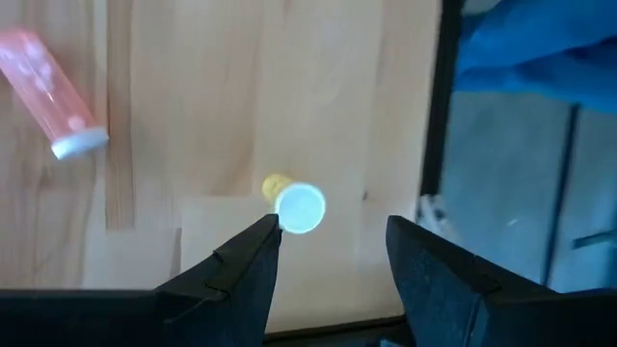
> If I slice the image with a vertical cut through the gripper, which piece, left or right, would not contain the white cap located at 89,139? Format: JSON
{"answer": "right"}
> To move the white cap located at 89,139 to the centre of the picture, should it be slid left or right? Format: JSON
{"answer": "right"}
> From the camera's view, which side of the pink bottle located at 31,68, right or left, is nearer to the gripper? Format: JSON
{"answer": "right"}
